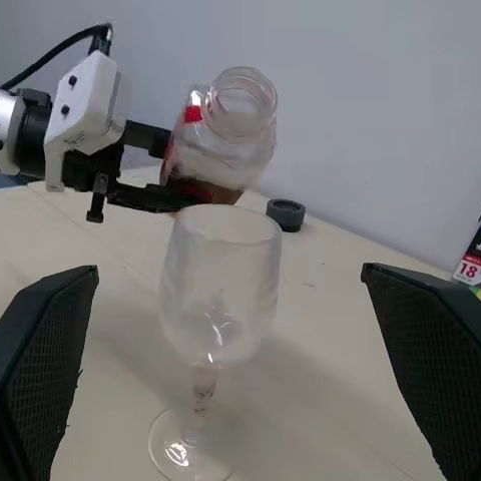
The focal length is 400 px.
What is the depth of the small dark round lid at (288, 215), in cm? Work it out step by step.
Real size ≈ 6.0 cm
Opposite edges: (266, 209), (303, 220)
Apparent size = √((303 - 266)² + (220 - 209)²) = 39 px
Distance = focal length × real size / apparent size = 400 × 6.0 / 39 = 61.5 cm
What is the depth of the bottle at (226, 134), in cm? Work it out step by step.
Real size ≈ 5.7 cm
Opposite edges: (180, 115), (272, 153)
Apparent size = √((272 - 180)² + (153 - 115)²) = 100 px
Distance = focal length × real size / apparent size = 400 × 5.7 / 100 = 22.8 cm
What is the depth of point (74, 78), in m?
0.220
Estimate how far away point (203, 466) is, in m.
0.263
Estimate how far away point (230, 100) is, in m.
0.203
